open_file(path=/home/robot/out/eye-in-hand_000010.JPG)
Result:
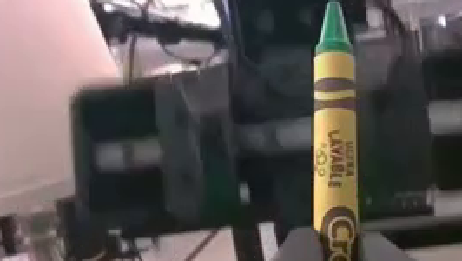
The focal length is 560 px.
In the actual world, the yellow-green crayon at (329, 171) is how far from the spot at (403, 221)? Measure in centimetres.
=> My estimate is 86.0 centimetres.
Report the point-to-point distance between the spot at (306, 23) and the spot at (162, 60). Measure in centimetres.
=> 100.1 centimetres or so.
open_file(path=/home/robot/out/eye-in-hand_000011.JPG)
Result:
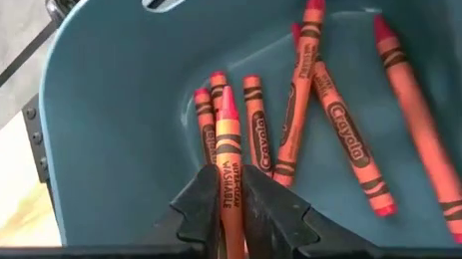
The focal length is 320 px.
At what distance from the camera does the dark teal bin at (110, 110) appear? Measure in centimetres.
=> That's 14.3 centimetres.
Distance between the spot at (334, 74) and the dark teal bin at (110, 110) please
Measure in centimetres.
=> 10.2 centimetres or so.
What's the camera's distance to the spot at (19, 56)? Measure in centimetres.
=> 164.2 centimetres or so.
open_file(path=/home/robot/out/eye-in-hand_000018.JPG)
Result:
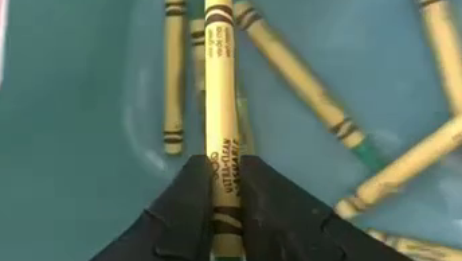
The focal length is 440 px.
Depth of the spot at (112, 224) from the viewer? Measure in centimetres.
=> Close to 17.8 centimetres.
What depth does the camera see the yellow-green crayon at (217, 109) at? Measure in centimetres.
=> Depth: 10.5 centimetres.
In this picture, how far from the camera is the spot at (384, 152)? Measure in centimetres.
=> 18.6 centimetres or so.
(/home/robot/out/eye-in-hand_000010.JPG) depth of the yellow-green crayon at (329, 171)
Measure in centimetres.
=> Estimated at 10.4 centimetres.
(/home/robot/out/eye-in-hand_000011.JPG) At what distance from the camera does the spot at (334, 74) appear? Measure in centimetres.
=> About 14.7 centimetres from the camera.
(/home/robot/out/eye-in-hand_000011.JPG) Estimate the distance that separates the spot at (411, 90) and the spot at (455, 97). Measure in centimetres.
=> roughly 1.3 centimetres
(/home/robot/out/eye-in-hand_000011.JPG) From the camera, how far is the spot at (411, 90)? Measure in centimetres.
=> Estimated at 12.3 centimetres.
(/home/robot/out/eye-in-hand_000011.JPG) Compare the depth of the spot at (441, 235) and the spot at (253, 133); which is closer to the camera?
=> The spot at (441, 235), by the look of it.
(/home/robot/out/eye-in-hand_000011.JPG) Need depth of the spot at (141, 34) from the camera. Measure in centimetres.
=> The depth is 13.6 centimetres.
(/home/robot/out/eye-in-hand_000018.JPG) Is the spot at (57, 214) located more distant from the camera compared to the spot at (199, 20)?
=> no
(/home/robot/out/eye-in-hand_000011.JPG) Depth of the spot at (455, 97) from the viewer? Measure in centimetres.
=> About 11.6 centimetres from the camera.
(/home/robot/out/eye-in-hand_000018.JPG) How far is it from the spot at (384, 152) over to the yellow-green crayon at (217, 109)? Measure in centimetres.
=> About 10.5 centimetres.
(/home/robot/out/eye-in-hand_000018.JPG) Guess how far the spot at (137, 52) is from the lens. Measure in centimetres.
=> Estimated at 20.4 centimetres.
